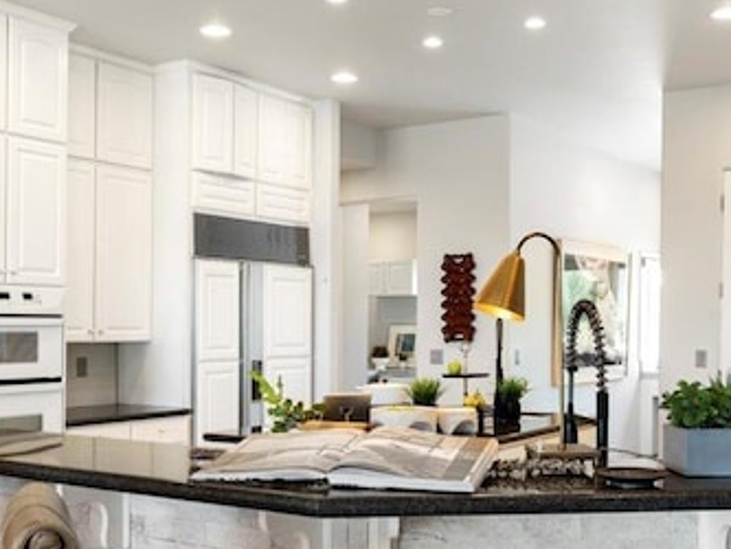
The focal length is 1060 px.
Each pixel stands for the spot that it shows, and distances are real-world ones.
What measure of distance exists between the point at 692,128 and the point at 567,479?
526 cm

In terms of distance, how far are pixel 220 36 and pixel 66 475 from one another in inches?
148

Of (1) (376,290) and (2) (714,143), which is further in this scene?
(1) (376,290)

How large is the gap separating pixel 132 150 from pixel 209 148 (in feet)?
1.48

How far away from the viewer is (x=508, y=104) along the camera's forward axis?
727 centimetres

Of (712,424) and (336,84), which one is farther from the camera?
(336,84)

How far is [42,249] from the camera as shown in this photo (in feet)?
16.7

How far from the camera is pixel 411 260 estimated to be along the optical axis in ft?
30.0

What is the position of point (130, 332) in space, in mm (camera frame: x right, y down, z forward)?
(-1324, 328, 5924)

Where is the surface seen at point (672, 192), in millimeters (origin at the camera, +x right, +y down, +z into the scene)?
(1939, -520, 6718)

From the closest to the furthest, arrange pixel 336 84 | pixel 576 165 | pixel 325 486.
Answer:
1. pixel 325 486
2. pixel 336 84
3. pixel 576 165

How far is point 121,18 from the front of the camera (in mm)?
5174

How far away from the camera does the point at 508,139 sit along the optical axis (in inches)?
299

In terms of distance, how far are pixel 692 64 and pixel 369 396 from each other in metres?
3.19

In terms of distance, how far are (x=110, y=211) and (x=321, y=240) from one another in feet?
5.33

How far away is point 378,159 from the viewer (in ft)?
26.9

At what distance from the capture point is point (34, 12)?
5028mm

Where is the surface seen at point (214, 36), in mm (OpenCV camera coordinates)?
(-795, -1249, 5516)

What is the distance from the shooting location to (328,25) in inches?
211

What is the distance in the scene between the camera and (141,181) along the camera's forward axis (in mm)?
6039

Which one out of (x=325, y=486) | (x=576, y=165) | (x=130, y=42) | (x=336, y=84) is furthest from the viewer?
(x=576, y=165)

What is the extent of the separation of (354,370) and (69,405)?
3071 mm

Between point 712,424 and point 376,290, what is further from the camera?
point 376,290
